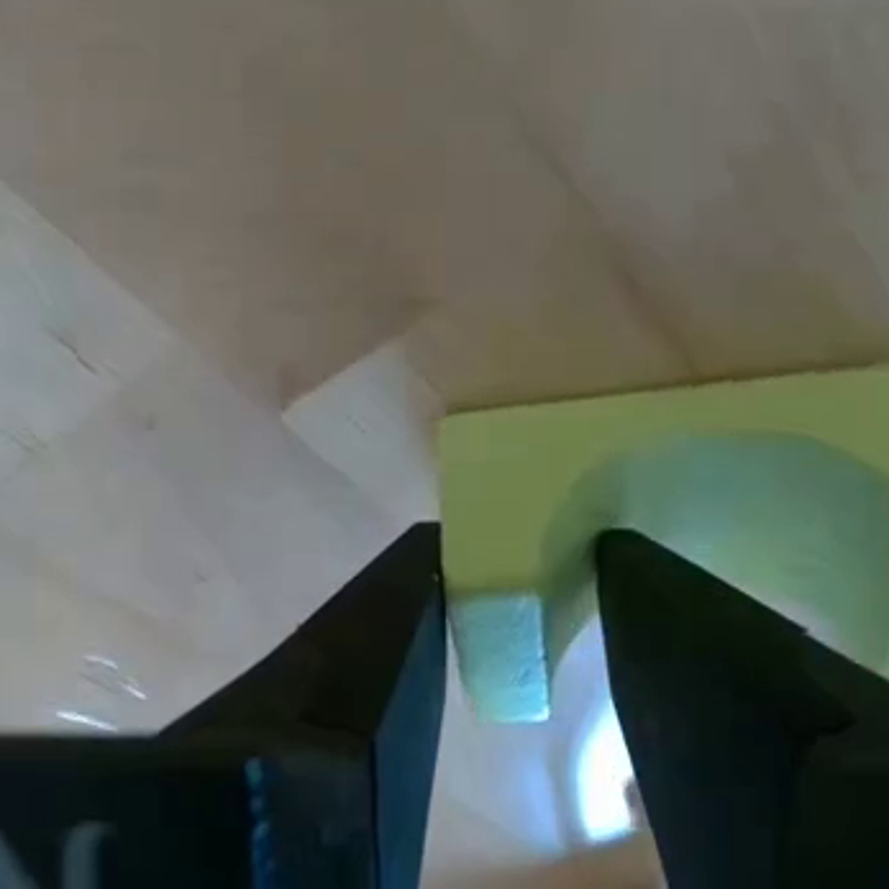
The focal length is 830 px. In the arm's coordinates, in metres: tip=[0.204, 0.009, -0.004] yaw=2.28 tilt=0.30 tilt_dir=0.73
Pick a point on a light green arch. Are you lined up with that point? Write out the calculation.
Light green arch: pixel (728, 544)
Going straight down, the gripper lands at: (527, 566)
Offset right in the image ≈ 0.026 m
Offset up in the image ≈ 0.003 m
Image right, in the arm's axes = (cos(yaw), sin(yaw)) = (cos(2.28), sin(2.28)) = (-0.651, 0.759)
Image up, in the arm's axes = (-sin(yaw), cos(yaw)) = (-0.759, -0.651)
Move = offset right × image right + offset up × image up = 0.026 × (-0.651, 0.759) + 0.003 × (-0.759, -0.651) = (-0.019, 0.018) m
Target = tip + move = (0.204, 0.009) + (-0.019, 0.018) = (0.185, 0.027) m
Length of the move = √((-0.019)² + 0.018²) = 0.026 m
Lined up (within 0.02 m)? 0.026 ≥ 0.02, so no
